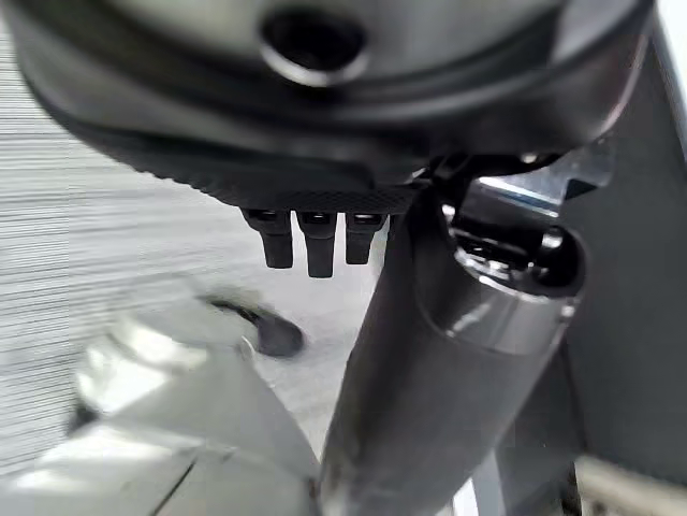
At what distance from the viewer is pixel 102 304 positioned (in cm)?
52.8

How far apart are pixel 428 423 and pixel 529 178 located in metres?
0.071

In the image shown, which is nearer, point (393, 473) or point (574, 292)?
point (574, 292)

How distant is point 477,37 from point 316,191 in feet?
0.165

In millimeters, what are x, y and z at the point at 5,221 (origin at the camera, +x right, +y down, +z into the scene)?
(-542, -75, 492)

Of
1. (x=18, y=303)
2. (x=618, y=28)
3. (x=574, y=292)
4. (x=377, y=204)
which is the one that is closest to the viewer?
(x=618, y=28)

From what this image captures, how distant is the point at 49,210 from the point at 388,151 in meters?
0.676

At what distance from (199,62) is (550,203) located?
73mm

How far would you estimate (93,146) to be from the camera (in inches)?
2.53

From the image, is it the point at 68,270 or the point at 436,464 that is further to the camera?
the point at 68,270

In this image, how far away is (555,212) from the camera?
0.073 meters

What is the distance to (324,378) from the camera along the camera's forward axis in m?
0.658

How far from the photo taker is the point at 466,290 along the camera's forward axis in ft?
0.245

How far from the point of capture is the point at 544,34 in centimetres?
4.4

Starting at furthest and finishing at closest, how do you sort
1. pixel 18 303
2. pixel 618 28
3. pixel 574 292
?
pixel 18 303
pixel 574 292
pixel 618 28

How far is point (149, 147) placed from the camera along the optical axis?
0.207 ft

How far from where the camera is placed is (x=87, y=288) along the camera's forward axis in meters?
0.523

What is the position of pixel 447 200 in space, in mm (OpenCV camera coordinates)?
(21, -17, 77)

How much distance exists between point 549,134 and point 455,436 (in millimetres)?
81

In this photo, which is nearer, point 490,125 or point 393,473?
point 490,125

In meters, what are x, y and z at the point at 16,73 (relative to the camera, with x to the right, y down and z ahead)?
(-0.555, -0.319, 0.511)

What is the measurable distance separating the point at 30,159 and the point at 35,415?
0.397 metres

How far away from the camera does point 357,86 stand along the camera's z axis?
5.2 cm
